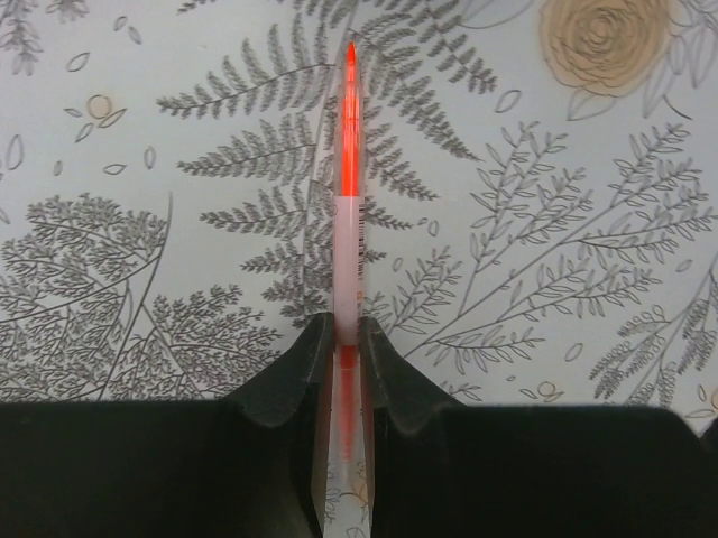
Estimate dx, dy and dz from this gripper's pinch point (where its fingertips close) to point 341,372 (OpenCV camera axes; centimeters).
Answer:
(-0.2, 1.6, 0.3)

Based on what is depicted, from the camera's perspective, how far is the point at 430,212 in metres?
0.146

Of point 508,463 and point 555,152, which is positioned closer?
point 508,463

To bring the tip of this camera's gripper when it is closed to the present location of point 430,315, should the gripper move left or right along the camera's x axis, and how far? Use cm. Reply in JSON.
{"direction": "right", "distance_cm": 2.9}

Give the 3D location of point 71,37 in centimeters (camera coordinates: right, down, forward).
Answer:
(-8.6, -7.3, 13.4)

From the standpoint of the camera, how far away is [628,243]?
14.9cm

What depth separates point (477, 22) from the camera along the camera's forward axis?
0.134 m

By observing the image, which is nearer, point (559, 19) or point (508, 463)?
point (508, 463)

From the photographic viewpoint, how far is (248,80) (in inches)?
5.39

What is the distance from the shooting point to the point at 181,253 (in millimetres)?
148

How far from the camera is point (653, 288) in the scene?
0.498ft

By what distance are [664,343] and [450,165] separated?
101 millimetres

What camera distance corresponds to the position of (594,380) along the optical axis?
158 millimetres

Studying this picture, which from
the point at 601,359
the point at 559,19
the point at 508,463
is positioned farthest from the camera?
the point at 601,359

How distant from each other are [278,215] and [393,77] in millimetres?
57

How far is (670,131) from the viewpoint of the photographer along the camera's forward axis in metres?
0.141

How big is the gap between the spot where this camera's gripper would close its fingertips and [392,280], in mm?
22

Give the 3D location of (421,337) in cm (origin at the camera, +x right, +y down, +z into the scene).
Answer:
(2.5, 2.3, 15.5)

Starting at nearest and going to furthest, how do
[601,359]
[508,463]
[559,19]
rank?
[508,463], [559,19], [601,359]

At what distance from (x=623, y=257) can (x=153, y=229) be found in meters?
0.160

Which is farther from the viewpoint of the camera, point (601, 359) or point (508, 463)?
point (601, 359)

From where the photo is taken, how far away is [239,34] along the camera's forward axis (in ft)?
0.441

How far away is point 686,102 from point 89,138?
19.2cm

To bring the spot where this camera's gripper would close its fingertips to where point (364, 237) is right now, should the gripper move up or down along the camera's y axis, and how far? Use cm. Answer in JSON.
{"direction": "up", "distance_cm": 3.0}

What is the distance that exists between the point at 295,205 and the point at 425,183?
0.142ft

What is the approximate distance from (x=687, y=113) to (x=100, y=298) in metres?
0.204

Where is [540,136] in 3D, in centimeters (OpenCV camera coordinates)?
(6.1, -4.4, 14.1)
